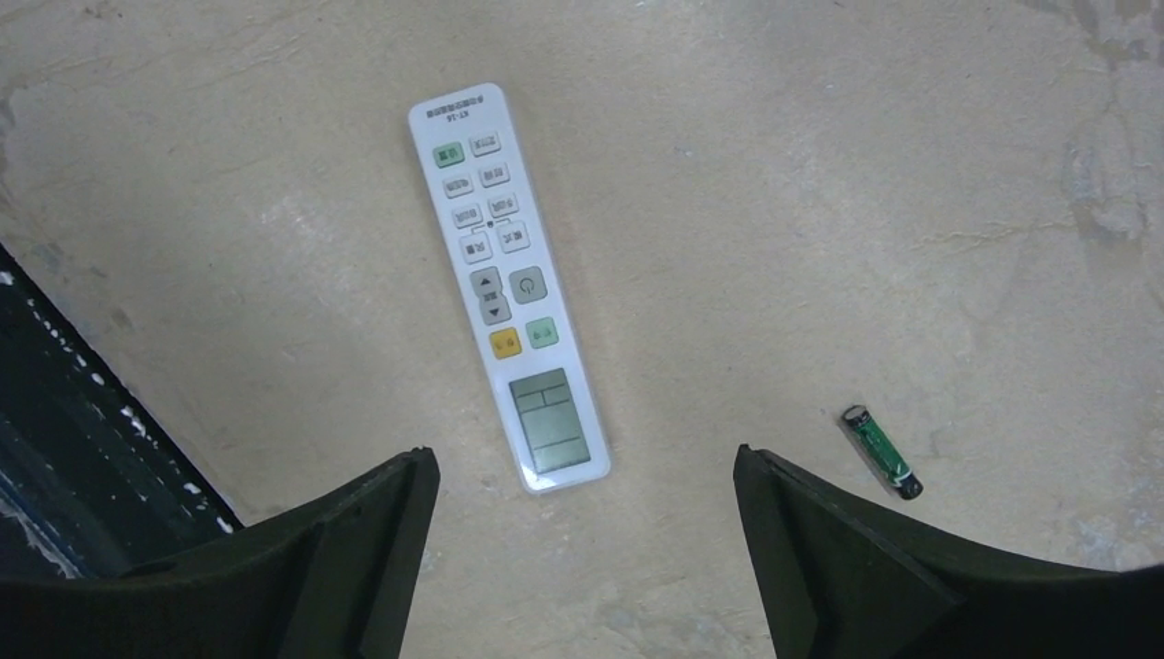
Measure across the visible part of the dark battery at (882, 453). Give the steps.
Physical size ≈ 4.5 cm
Endpoints: (849, 407), (915, 497)
Size in the image = √((915 − 849)² + (497 − 407)²) = 112 px
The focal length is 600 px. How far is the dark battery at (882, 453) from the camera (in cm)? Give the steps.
Distance = focal length × physical size ÷ size in the image = 600 × 4.5 ÷ 112 = 24.1 cm
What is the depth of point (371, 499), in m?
0.101
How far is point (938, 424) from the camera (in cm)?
24.1
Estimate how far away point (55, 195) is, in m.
0.232
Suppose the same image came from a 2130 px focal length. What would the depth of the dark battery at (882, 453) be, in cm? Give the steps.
Distance = focal length × physical size ÷ size in the image = 2130 × 4.5 ÷ 112 = 85.6 cm
